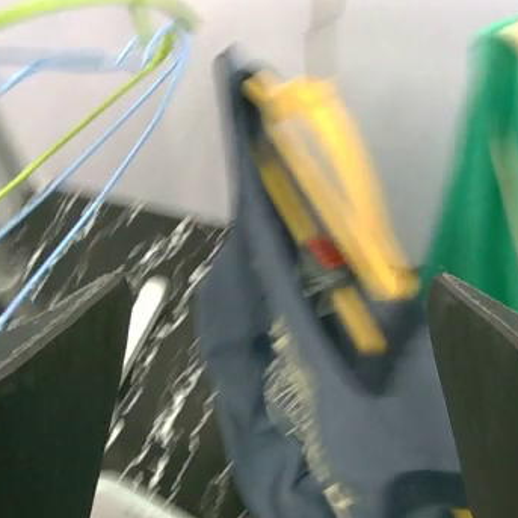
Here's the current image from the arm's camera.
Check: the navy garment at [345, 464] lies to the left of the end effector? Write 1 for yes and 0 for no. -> 0
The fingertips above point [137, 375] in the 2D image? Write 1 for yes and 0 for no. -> 1
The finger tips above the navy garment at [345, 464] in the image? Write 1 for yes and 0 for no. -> 1
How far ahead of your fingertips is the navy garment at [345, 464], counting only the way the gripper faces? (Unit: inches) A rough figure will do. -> 2
